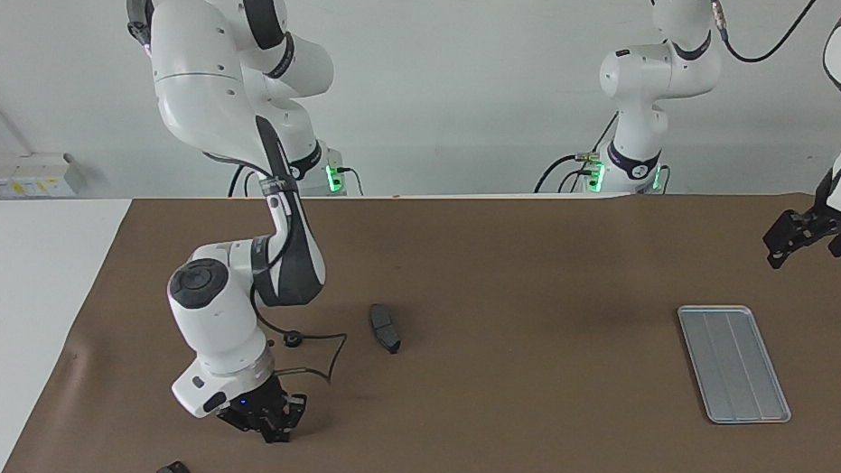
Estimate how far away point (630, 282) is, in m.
1.111
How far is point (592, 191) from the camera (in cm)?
142.0
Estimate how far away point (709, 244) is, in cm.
116.9
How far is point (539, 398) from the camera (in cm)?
96.0
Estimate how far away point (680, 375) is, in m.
0.988
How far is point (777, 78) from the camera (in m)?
1.751
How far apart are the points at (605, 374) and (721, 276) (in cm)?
34.5
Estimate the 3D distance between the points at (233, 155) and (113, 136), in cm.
141.6
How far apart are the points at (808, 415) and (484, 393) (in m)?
0.556
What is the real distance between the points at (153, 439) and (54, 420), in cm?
17.4
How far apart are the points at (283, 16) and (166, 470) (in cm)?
71.1
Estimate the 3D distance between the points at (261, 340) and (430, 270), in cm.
44.7
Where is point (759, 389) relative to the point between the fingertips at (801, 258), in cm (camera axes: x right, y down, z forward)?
4.6, 21.3, 20.1
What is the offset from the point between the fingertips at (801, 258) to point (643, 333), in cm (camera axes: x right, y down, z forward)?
-13.5, 11.9, 27.2
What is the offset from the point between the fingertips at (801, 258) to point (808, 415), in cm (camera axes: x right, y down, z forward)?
11.9, 25.5, 18.0
